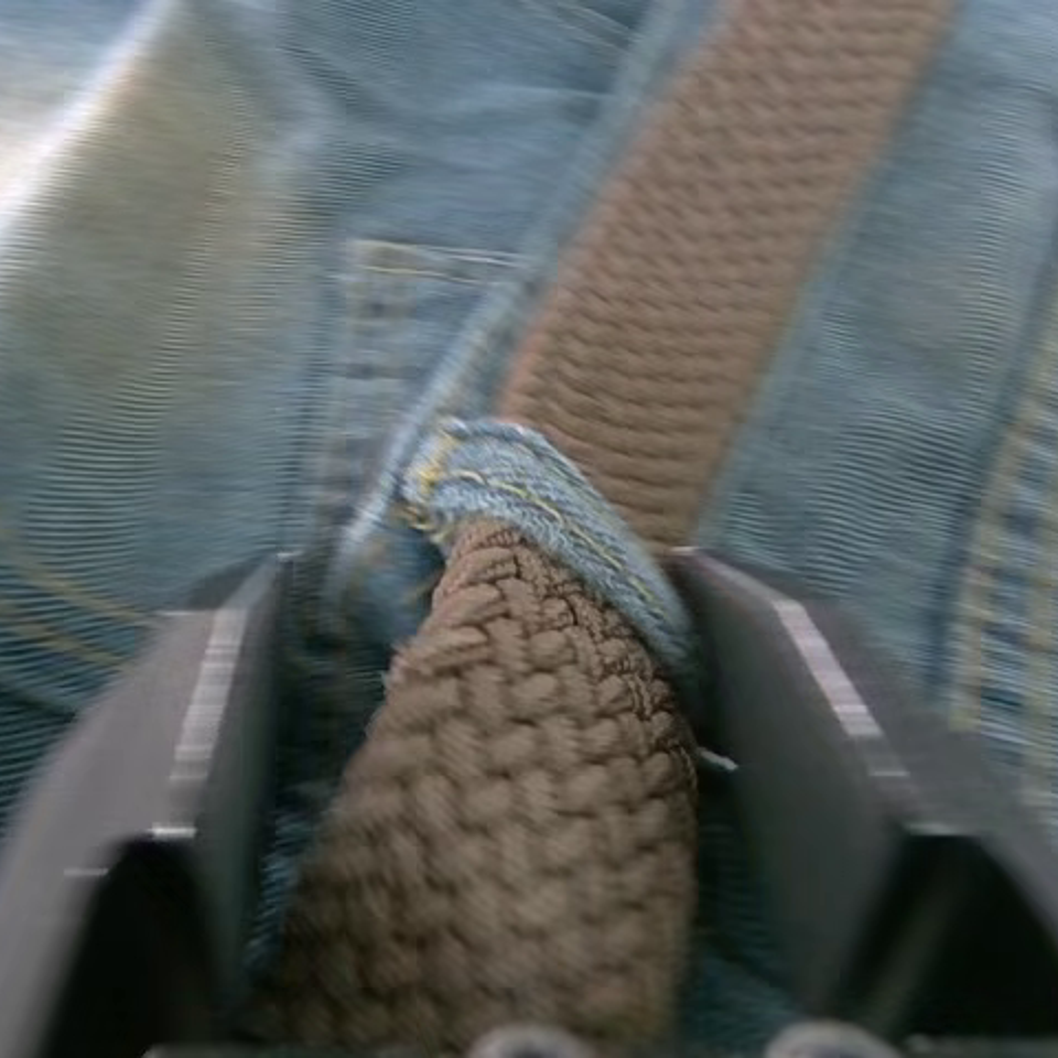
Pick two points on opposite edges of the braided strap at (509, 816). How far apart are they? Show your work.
Physical size ≈ 3.1 cm
Opposite edges: (349, 769), (693, 872)
Apparent size = √((693 − 349)² + (872 − 769)²) = 359 px
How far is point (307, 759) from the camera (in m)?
0.09
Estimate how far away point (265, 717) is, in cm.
8.1
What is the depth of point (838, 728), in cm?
6.6
